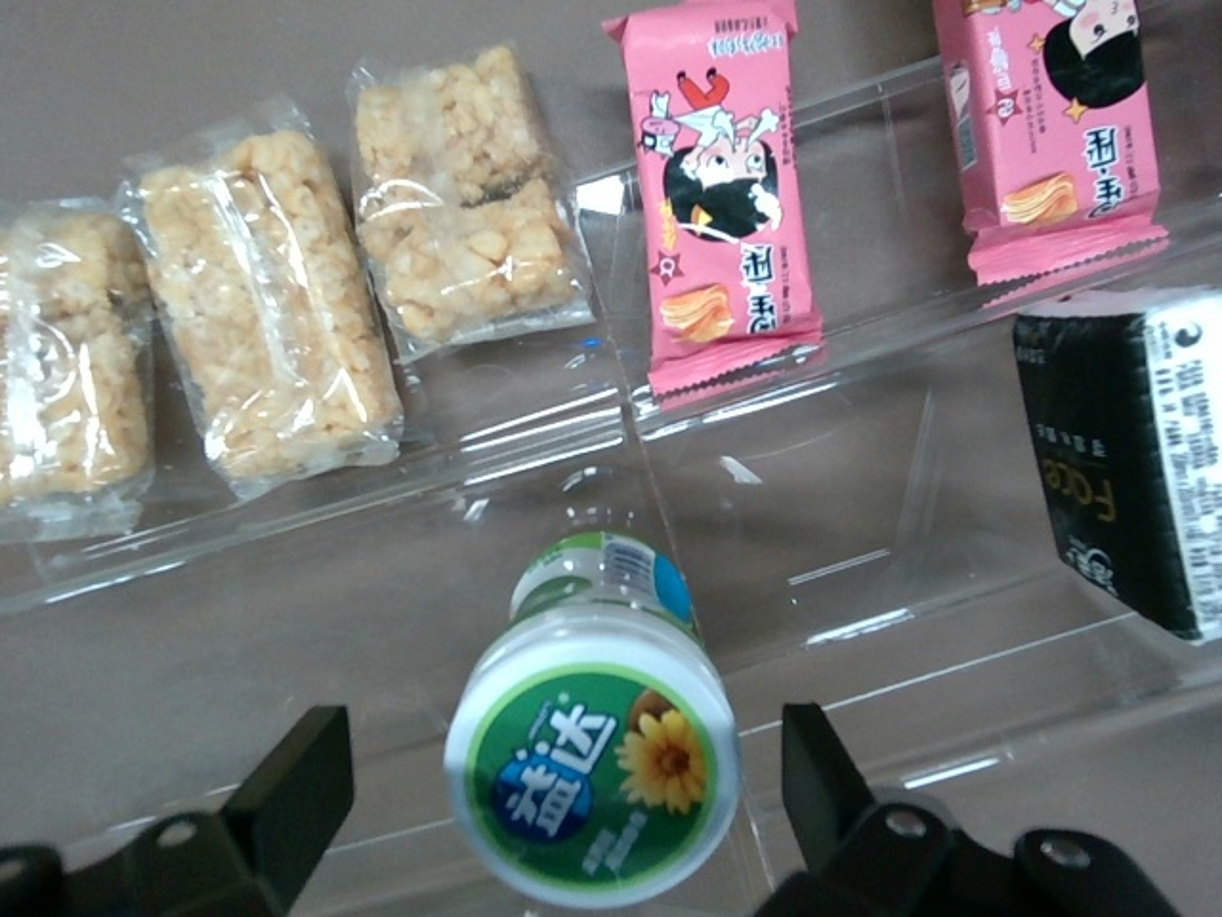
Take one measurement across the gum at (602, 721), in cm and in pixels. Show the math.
Real size ≈ 5.2 cm
Edges: (449, 781), (718, 676)
Size in the image = √((718 − 449)² + (781 − 676)²) = 289 px
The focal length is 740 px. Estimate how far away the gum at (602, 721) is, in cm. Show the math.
Depth = focal length × real size / size in the image = 740 × 5.2 / 289 = 13.3 cm
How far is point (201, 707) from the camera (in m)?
0.310
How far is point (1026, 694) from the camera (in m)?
0.308
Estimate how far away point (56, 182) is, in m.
0.281
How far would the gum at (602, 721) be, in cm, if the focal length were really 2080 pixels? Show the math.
Depth = focal length × real size / size in the image = 2080 × 5.2 / 289 = 37.4 cm
